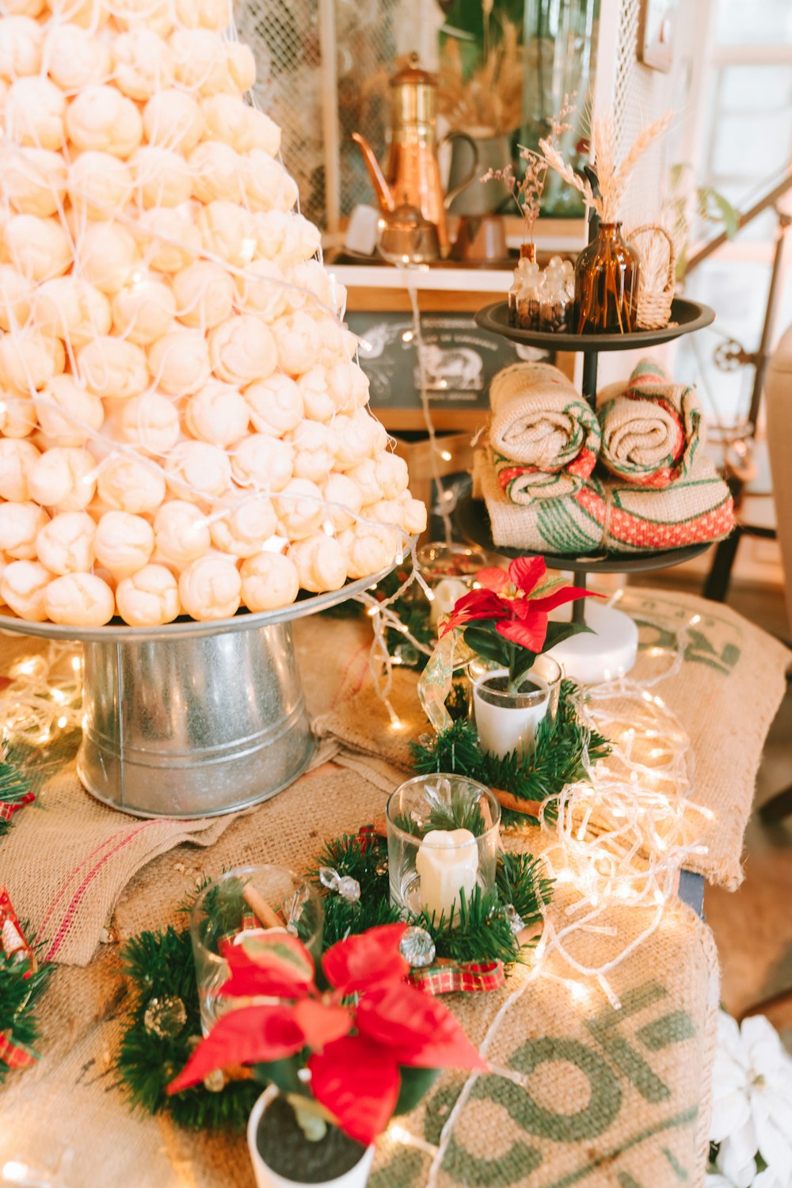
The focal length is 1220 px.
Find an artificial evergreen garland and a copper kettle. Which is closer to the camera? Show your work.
Artificial evergreen garland: pixel (344, 917), depth ≈ 97.8 cm
Copper kettle: pixel (416, 151), depth ≈ 164.0 cm
Comparison: 97.8 < 164.0
Closer: artificial evergreen garland
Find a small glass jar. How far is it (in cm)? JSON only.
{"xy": [246, 916], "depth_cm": 94.7}
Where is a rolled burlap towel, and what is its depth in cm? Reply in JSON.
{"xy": [540, 432], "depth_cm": 127.5}
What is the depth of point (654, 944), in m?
1.023
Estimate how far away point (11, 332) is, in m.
0.936
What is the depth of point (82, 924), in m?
1.012
